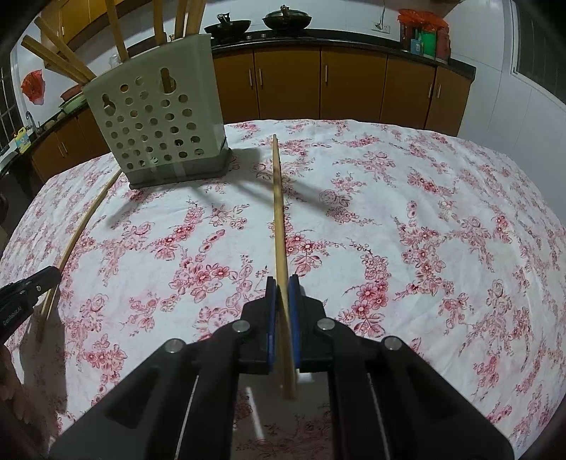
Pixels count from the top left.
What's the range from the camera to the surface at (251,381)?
It's roughly 9.5 cm from the lens.
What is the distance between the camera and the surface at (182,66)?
The depth is 12.1 cm.
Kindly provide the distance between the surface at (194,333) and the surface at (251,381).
~4.5 cm
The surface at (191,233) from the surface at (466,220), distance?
My estimate is 25.9 cm.
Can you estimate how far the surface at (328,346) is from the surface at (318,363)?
Around 0.8 cm.
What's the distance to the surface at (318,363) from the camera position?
Maybe 6.2 cm.
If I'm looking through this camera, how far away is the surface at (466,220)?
16.0 cm from the camera.
